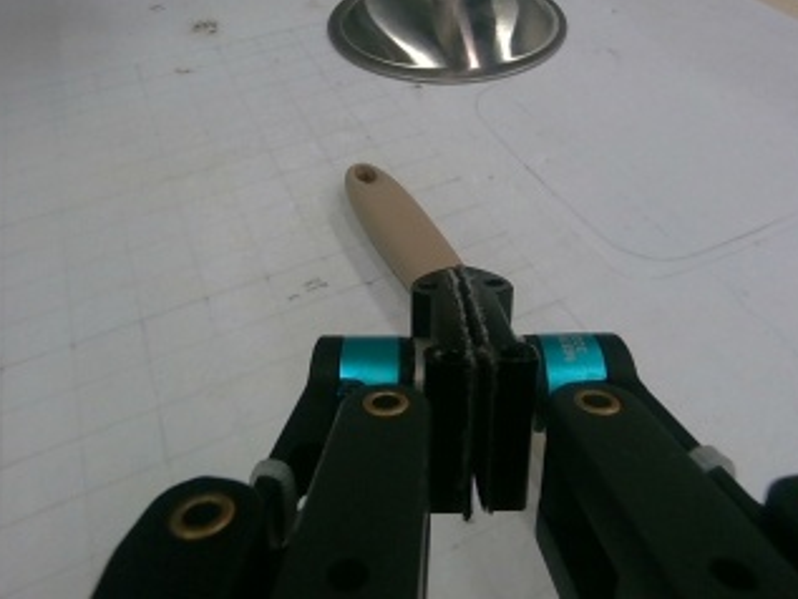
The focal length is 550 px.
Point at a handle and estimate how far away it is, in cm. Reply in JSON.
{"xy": [409, 240], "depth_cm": 20.0}
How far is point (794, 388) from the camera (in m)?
0.175
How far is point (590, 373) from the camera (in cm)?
7.7
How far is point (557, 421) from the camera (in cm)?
6.8
